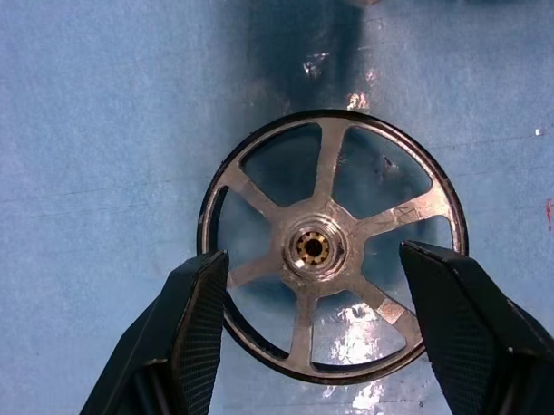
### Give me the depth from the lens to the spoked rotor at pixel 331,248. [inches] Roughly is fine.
I'd say 4 inches.

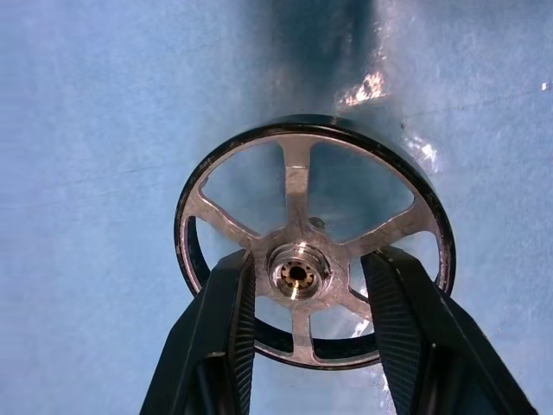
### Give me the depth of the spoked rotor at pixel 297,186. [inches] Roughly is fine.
I'd say 4 inches.

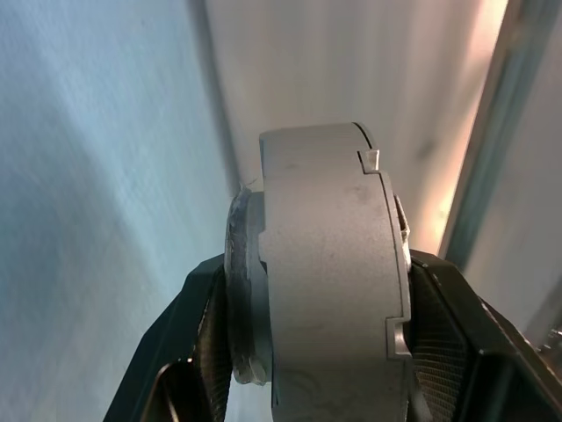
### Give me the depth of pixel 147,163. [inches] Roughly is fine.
I'd say 9 inches.

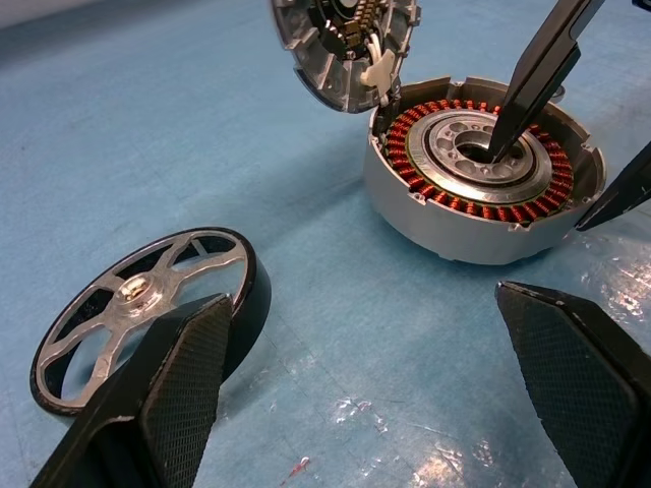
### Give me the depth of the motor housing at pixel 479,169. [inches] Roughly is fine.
I'd say 6 inches.

